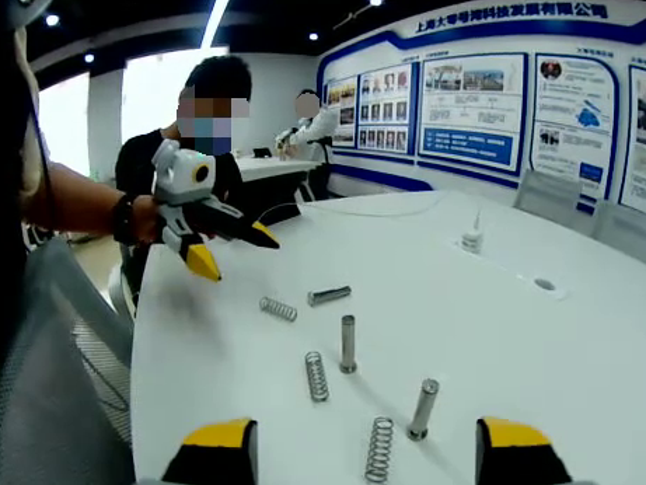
<question>Is the camera more than 200 cm away from the surface at (440, 160)?</question>
<answer>Yes.</answer>
<question>Which is the far one, the surface at (524, 145) or the surface at (157, 167)?</question>
<answer>The surface at (524, 145).</answer>
<question>Kindly provide the distance between the surface at (440, 160) and the surface at (528, 96).</question>
<answer>108.7 cm.</answer>
<question>The surface at (528, 96): how much farther than the surface at (409, 418)?</question>
<answer>139.7 cm.</answer>
<question>how far apart the surface at (524, 145) and the surface at (328, 351)</question>
<answer>223.5 cm.</answer>
<question>Please estimate how far the surface at (157, 167) lies from the surface at (391, 300).</question>
<answer>34.8 cm.</answer>
